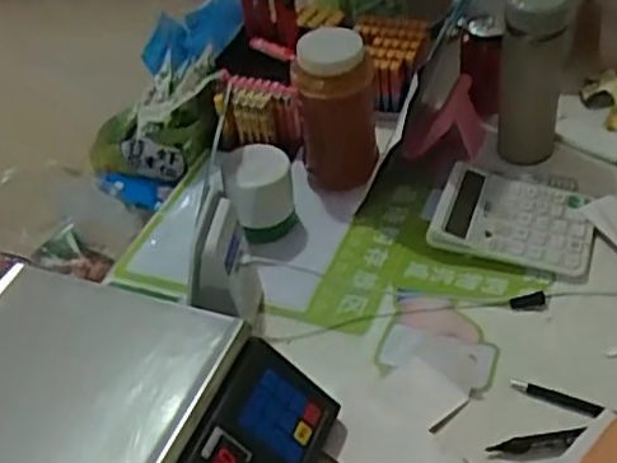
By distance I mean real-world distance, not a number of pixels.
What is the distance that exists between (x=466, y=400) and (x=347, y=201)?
0.299 m

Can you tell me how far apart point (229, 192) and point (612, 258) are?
40.1 centimetres

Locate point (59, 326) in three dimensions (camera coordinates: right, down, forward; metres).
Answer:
(-0.199, 0.076, 0.642)

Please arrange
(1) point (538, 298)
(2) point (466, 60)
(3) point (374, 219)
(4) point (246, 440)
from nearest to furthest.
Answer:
1. (4) point (246, 440)
2. (1) point (538, 298)
3. (3) point (374, 219)
4. (2) point (466, 60)

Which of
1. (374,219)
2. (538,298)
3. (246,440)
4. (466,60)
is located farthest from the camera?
(466,60)

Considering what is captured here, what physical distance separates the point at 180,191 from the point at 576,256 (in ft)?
1.424

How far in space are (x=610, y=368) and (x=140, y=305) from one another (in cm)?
42.1

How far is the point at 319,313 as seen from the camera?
784mm

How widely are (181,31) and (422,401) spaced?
620 millimetres

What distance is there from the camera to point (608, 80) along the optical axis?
40.43 inches

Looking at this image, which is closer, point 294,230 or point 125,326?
point 125,326

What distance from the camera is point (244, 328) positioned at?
2.103 ft

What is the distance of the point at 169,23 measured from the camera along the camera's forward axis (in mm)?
1072

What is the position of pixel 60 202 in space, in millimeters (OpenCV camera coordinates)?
(-282, -33, 914)

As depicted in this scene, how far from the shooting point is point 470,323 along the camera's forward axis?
2.498 ft

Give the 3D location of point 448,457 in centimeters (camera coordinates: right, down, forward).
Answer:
(11.5, 18.6, 65.1)

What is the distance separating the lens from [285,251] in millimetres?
823

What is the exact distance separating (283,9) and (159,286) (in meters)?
0.335

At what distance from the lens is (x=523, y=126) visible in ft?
3.991

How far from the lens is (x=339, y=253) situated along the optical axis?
81.9 centimetres

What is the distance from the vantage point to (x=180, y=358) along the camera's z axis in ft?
2.118

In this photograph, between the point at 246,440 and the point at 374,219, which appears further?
the point at 374,219

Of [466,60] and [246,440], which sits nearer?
[246,440]
